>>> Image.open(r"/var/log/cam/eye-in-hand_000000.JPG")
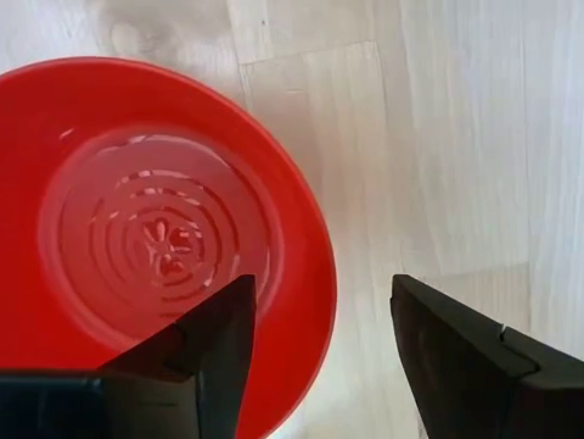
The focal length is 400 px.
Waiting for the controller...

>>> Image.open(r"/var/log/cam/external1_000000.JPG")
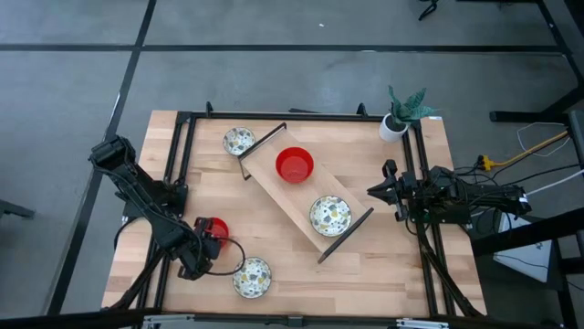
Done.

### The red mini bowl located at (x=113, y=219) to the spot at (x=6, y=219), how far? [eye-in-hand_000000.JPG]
3.4 centimeters

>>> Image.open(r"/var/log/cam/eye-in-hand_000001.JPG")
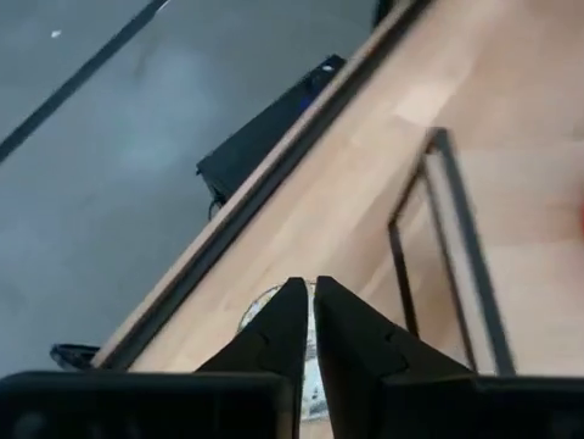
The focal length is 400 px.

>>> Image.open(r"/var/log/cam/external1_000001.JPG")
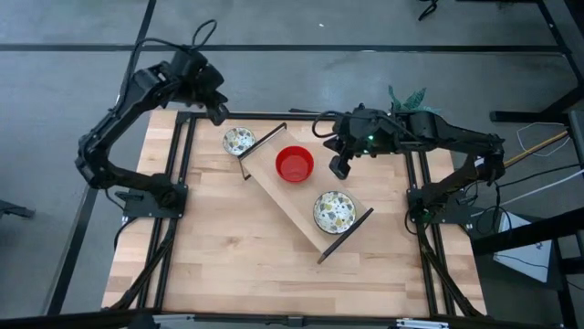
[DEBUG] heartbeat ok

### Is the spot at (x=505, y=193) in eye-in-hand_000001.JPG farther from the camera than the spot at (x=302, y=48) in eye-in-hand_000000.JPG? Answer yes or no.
Yes

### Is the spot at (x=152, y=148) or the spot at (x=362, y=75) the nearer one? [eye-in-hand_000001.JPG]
The spot at (x=362, y=75)

